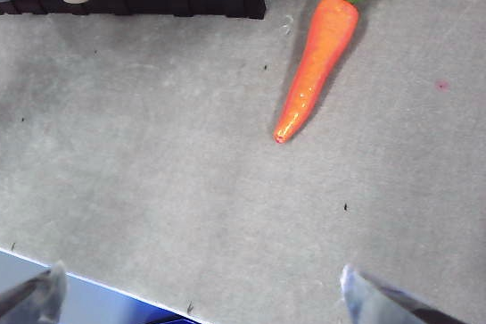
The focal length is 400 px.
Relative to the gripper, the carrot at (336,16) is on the right.
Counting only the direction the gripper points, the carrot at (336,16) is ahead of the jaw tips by 0.27 m.
